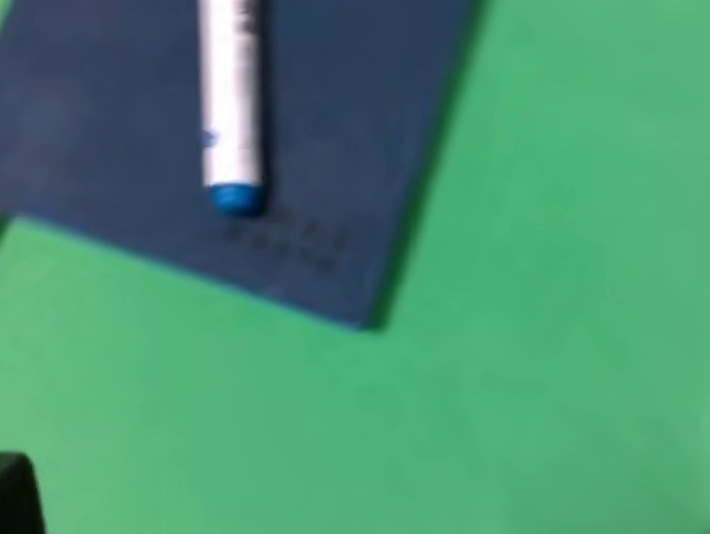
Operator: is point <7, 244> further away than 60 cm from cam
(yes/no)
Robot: No.
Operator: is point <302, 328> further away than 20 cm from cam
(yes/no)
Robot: Yes.
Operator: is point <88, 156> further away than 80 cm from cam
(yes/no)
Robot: No.
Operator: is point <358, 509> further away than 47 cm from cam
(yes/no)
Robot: No.
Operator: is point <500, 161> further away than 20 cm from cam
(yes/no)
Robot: Yes.
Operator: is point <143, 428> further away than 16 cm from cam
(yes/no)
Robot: Yes.
